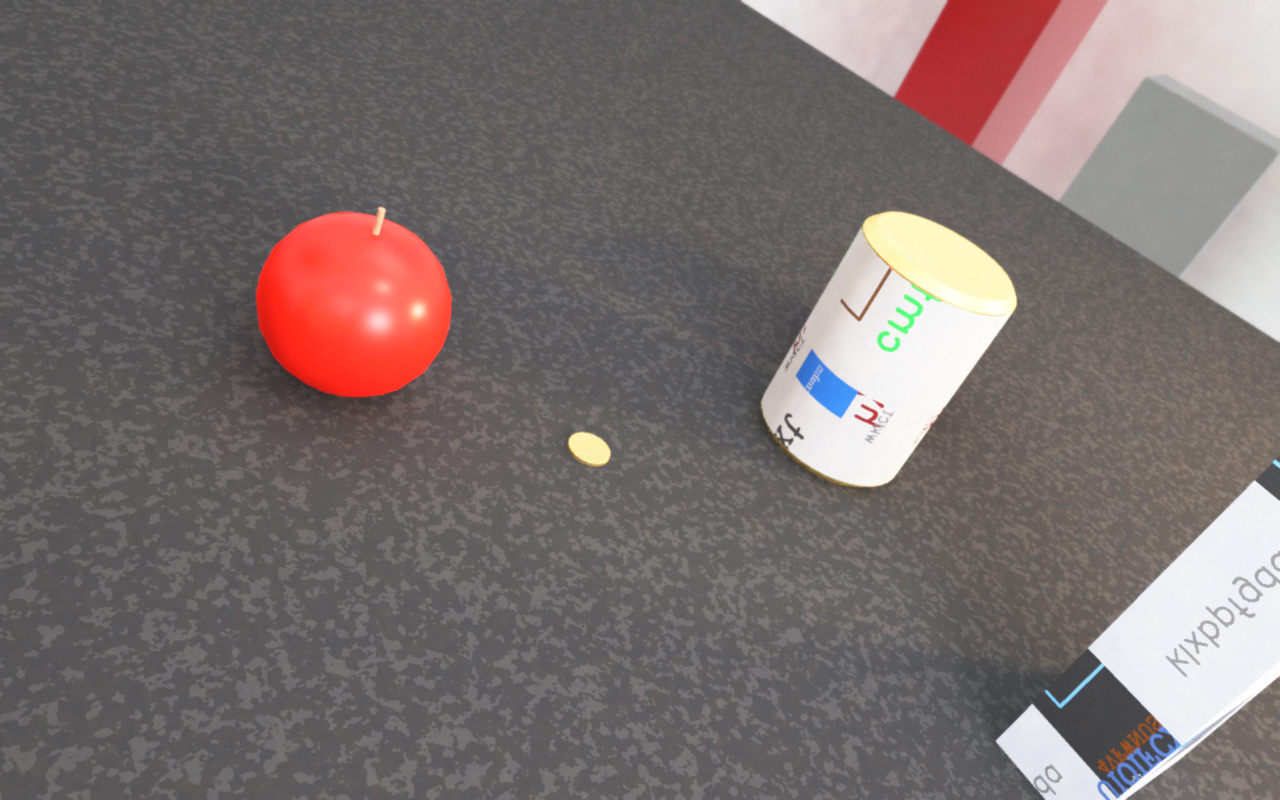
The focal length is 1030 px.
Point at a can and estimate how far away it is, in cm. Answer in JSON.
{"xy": [885, 349], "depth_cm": 43.7}
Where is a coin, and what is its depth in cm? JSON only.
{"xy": [588, 449], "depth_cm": 42.7}
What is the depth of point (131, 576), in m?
0.303
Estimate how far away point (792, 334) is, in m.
0.580
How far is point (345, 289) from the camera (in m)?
0.356
